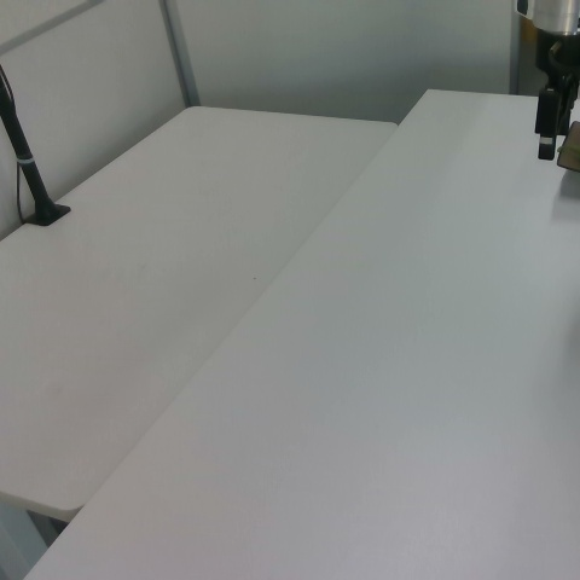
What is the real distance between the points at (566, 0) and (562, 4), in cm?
0.6
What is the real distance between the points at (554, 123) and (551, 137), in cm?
3.0
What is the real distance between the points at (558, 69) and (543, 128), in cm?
7.8
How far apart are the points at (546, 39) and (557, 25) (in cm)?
2.8
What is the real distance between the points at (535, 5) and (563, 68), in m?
0.087
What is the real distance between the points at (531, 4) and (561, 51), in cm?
7.6
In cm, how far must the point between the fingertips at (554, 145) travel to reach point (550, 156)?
5.5
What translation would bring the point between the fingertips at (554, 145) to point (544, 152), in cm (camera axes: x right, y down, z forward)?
-2.4, 1.9, -4.7
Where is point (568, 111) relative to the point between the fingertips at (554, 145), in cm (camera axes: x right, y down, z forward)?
2.3, -5.1, 1.0
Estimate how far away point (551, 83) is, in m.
0.983
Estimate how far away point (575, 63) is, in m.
0.964
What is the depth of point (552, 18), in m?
0.933
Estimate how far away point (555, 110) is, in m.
0.966
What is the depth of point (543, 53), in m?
0.972
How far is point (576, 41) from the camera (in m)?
0.947
